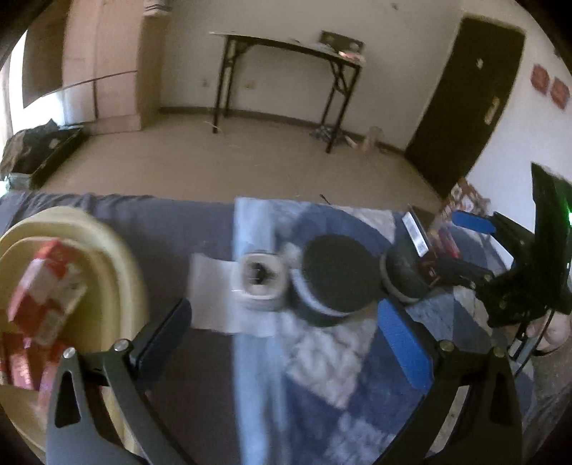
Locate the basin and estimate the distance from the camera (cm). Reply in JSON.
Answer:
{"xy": [118, 250], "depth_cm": 14.2}

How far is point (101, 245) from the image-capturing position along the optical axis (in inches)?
5.53

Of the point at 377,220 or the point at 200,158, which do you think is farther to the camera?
the point at 200,158

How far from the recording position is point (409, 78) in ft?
4.500

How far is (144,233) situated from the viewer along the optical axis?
0.619ft

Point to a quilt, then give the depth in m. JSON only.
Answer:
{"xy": [332, 358], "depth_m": 0.159}

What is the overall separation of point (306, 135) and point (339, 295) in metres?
1.725

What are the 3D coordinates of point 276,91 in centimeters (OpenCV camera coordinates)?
(-4.9, -116.4, 152.6)

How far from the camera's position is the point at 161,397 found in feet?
0.363

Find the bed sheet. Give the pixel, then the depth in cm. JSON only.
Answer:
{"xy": [171, 222], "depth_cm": 20.6}

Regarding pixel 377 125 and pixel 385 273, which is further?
pixel 377 125

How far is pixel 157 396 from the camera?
0.110 meters

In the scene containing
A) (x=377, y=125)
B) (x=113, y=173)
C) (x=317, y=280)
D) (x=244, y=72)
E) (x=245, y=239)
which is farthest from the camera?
(x=377, y=125)

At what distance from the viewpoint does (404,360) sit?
0.069m

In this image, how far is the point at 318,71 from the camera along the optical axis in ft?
4.627

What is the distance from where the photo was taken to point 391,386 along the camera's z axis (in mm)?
147

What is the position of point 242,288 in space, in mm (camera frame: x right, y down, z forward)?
(-29, 41, 155)

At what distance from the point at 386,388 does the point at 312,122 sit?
1.984m

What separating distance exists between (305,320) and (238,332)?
57 millimetres

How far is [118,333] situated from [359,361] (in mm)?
193
